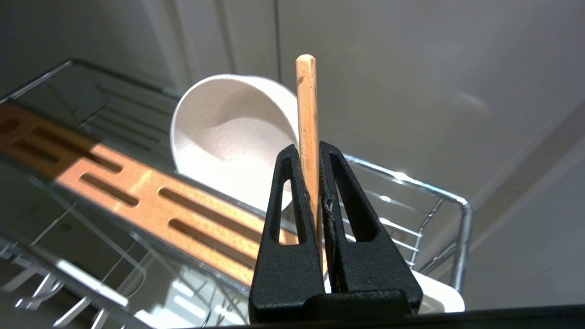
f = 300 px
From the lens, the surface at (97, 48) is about 0.346 m away.
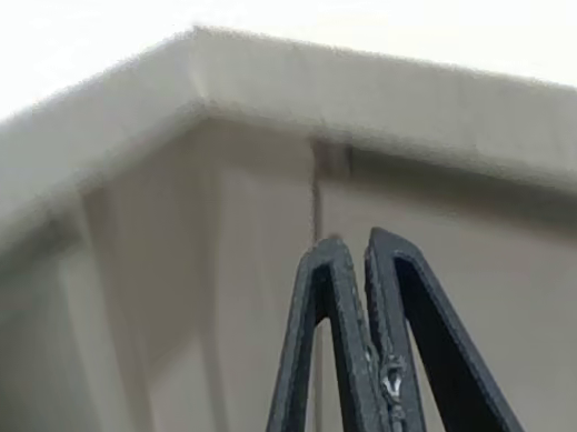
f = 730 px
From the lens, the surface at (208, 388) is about 0.450 m away.
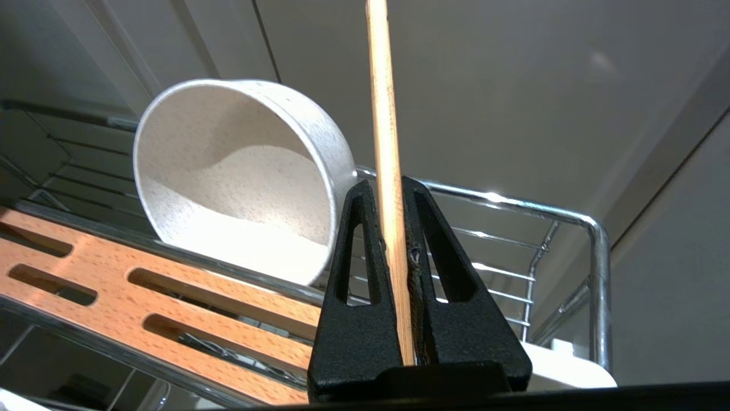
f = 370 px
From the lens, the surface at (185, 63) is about 0.304 m away.
